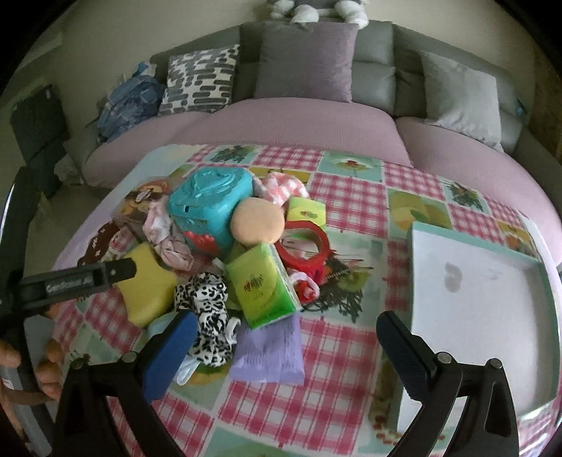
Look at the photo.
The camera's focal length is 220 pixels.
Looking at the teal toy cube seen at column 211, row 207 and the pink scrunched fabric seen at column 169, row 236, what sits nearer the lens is the teal toy cube.
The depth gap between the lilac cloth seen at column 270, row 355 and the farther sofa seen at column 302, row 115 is 41cm.
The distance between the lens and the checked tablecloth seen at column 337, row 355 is 18cm.
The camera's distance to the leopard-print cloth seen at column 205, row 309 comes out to 16cm.
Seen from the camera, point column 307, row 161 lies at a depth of 38cm.
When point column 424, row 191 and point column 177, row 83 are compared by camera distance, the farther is point column 177, row 83.
